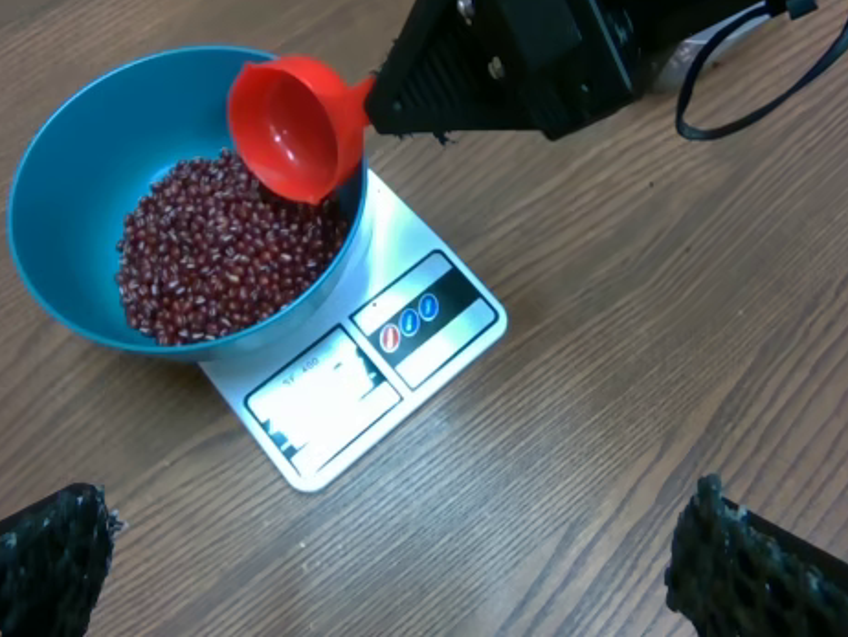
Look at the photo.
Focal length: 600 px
Along where the gripper points, the separation between its tips and the blue bowl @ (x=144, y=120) is 26.7 centimetres.
From the hand's current position, the scale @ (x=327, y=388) is to the left.
Laterally, the blue bowl lies away from the gripper tips by 14.1 centimetres left.
In the left-right direction, the orange scoop is displaced from the claw by 4.8 centimetres left.
The scale appears at a camera distance of 32.4 centimetres.
The orange scoop appears at a camera distance of 27.8 centimetres.
